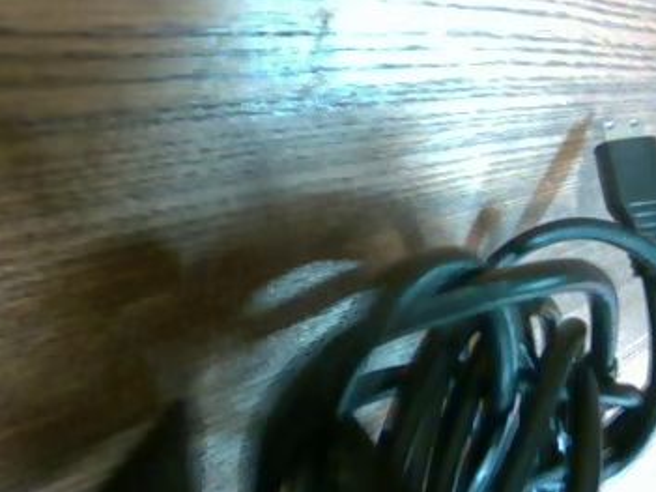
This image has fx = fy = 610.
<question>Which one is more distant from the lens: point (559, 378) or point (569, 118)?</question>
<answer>Point (569, 118)</answer>
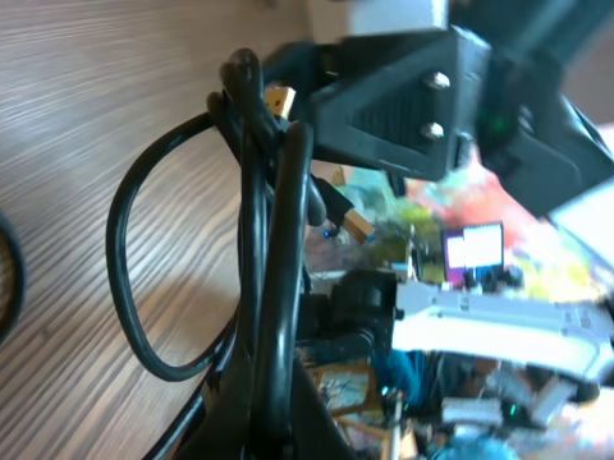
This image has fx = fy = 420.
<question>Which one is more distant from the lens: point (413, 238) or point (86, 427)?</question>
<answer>Point (413, 238)</answer>
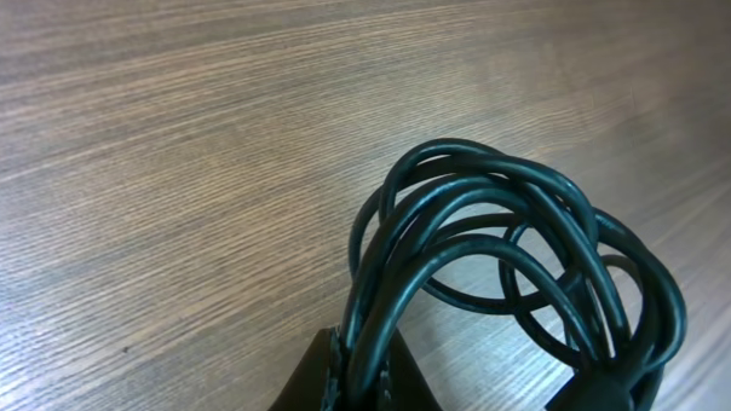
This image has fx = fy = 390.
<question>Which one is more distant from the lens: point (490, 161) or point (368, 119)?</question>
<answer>Point (368, 119)</answer>
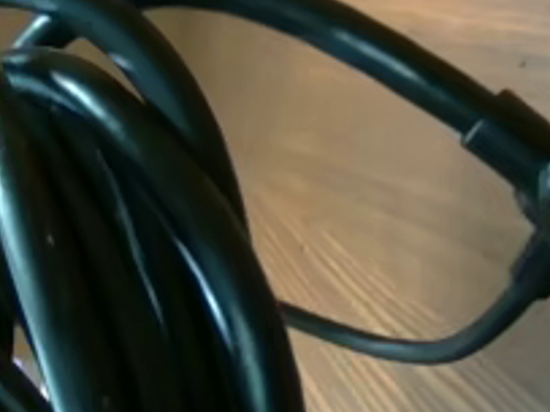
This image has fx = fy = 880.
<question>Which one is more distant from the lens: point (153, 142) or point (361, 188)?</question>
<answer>Point (361, 188)</answer>
